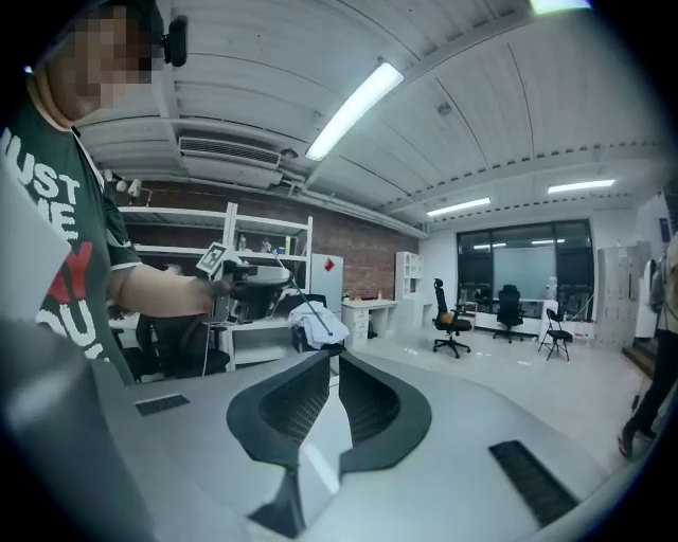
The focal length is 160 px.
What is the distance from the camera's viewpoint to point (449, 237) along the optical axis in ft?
13.278

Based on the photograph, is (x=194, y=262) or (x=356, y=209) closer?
(x=194, y=262)

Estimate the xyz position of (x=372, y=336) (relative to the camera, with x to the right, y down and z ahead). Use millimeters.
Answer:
(774, 1323, 3135)

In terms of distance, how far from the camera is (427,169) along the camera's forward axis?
208.7 cm

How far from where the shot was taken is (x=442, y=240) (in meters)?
4.217

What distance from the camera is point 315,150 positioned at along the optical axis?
1448mm

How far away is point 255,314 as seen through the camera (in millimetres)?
296

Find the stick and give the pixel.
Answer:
(318, 317)

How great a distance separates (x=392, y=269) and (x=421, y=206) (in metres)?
1.698

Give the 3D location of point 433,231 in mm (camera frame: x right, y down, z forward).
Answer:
(3050, -1257, 4419)

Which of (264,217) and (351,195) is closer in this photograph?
(264,217)

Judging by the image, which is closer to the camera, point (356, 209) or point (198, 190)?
point (198, 190)

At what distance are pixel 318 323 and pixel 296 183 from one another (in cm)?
202.7

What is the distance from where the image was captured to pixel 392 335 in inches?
125.96

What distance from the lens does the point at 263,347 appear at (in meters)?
2.059

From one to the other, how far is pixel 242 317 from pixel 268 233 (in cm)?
239.8

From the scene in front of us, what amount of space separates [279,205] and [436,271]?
447.1 centimetres

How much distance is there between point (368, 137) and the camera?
1631mm
